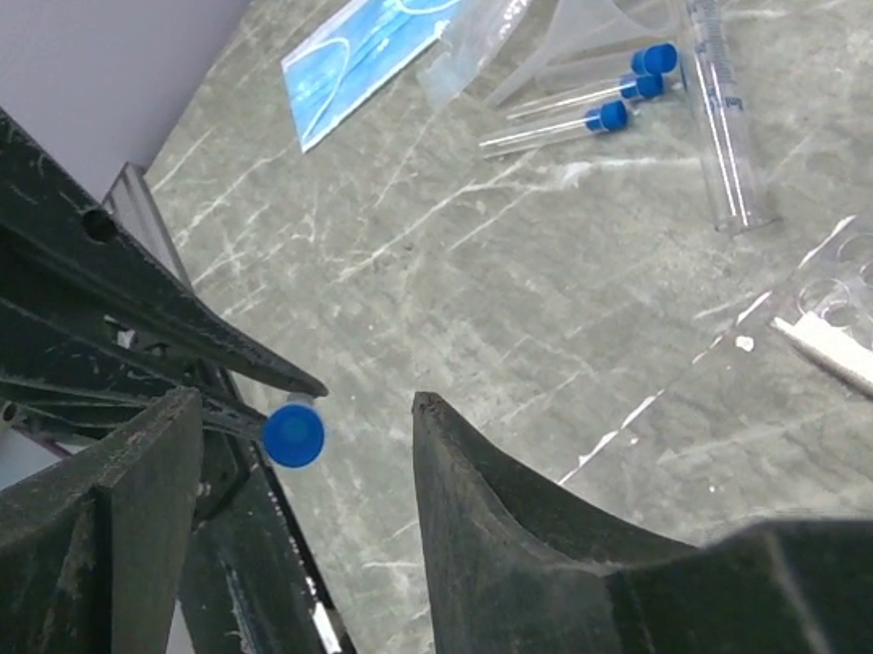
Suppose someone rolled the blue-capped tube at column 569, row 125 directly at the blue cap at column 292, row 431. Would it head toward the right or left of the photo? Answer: left
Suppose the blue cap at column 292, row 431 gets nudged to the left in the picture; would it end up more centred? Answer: no
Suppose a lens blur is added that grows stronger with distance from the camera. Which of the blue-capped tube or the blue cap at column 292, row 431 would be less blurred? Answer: the blue cap
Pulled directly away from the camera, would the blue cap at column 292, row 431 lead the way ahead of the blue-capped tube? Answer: no
